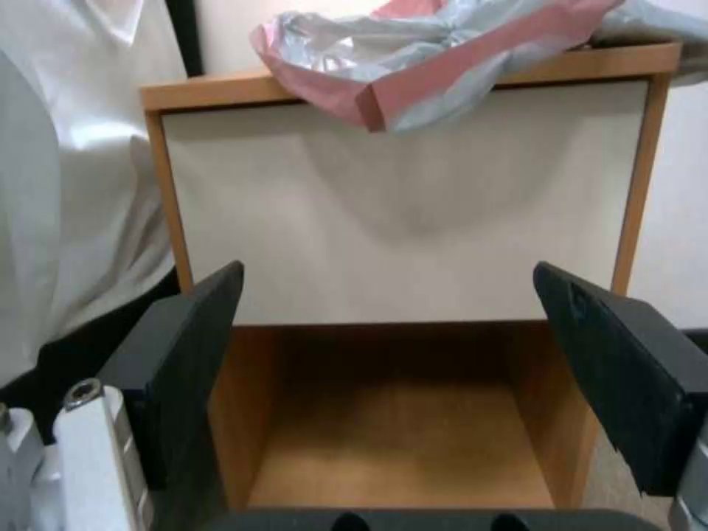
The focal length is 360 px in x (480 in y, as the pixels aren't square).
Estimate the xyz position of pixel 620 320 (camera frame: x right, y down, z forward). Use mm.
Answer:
(63, 10, 85)

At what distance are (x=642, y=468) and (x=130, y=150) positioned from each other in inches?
15.64

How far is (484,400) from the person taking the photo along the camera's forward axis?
1.774ft

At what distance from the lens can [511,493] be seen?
431mm

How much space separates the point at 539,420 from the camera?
0.454 m

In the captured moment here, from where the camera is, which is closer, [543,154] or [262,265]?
[543,154]

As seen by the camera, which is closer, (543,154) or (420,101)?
(420,101)

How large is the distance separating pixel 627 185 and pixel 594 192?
0.023 m

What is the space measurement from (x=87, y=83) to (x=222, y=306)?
305mm

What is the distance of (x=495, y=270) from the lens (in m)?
0.291

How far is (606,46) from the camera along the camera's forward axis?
24.0cm

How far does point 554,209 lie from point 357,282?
157 millimetres

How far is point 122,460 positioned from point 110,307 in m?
0.293

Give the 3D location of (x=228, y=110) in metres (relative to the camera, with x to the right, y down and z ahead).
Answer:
(-0.092, -0.084, 0.263)

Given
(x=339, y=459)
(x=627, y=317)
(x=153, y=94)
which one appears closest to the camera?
(x=627, y=317)

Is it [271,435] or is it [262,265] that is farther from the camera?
[271,435]

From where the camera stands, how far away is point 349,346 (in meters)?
0.655

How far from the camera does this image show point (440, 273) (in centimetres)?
29.5

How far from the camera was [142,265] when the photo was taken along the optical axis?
35.1 centimetres

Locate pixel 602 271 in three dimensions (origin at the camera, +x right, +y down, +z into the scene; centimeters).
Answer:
(19.6, 0.4, 28.6)

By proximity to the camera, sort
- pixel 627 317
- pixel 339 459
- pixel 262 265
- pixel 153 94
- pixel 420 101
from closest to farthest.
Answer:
pixel 627 317, pixel 420 101, pixel 153 94, pixel 262 265, pixel 339 459

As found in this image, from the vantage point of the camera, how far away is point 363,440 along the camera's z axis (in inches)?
19.79

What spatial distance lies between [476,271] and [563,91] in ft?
0.370
